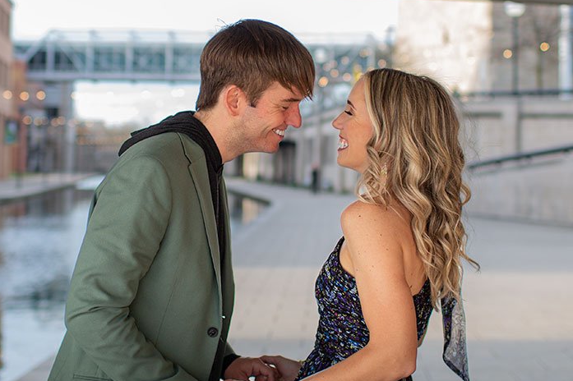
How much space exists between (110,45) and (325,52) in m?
19.5

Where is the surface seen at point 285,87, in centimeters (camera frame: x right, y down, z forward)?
(0, -32, 248)

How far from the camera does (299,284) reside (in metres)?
11.3

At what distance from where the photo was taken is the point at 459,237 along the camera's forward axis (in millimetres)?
2578

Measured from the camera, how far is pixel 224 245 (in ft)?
8.54

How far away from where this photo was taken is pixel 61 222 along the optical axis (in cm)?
2217

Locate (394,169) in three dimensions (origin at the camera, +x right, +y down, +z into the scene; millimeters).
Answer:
(321, -63, 2414)

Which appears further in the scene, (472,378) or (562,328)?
(562,328)

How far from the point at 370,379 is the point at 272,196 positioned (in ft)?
117

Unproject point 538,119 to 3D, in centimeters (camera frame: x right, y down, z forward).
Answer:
(889, -250, 2829)

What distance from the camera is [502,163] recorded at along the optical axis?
2686cm

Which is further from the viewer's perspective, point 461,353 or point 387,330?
point 461,353

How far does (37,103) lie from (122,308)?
245 feet

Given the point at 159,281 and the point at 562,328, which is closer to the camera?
the point at 159,281

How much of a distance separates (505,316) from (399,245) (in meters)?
7.52

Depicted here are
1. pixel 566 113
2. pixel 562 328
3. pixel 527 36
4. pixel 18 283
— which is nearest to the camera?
pixel 562 328

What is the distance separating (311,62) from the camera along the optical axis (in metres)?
2.54

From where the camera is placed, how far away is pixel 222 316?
2501mm

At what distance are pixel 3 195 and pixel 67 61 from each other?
137 feet

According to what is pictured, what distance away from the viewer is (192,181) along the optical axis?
2.37m

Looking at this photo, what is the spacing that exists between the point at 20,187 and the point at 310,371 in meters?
41.7

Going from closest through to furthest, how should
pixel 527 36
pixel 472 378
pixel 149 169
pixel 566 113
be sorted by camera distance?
pixel 149 169 < pixel 472 378 < pixel 566 113 < pixel 527 36

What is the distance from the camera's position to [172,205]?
2278mm
